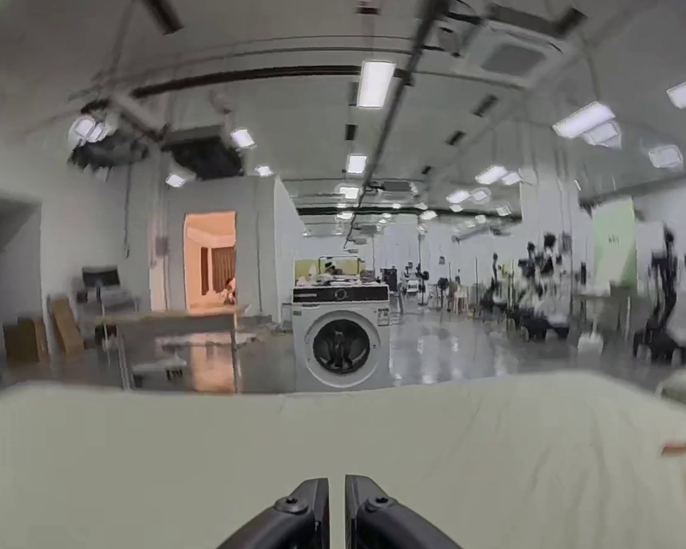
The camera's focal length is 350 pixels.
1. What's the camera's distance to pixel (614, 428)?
~53.4 cm.
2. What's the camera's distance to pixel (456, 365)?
~340.9 cm.
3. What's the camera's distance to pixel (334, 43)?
~530.4 cm.
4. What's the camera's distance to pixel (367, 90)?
~431.1 cm.
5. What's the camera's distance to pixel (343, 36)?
~516.4 cm.
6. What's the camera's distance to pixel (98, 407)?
~75.5 cm.
